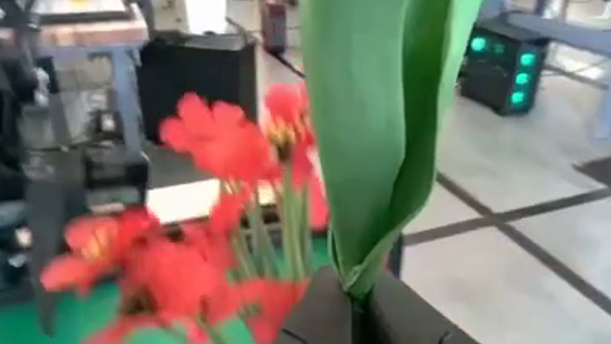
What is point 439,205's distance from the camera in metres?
2.261

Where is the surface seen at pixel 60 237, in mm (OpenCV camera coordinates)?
(-123, 33, 244)

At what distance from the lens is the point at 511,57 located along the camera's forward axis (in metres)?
3.092

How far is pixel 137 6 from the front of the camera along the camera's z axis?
186.8 cm

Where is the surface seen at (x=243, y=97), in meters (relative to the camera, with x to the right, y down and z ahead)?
(-0.312, -0.367, 2.507)

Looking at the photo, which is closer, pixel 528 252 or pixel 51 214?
pixel 51 214

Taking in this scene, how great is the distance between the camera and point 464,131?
3.016 metres

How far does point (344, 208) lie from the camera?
94mm

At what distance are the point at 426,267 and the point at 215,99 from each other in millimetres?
1328

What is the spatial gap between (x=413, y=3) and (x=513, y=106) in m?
3.415

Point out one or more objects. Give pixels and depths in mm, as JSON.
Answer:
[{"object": "broad leaf", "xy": [395, 74], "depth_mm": 90}]

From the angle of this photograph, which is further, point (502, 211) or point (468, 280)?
point (502, 211)

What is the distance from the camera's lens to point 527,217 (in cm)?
217.0

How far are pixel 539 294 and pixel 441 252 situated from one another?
37.8 centimetres

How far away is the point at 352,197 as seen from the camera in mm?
94

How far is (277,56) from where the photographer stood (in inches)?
167.00

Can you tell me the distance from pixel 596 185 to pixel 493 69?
1.103 meters

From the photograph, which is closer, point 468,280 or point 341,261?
point 341,261
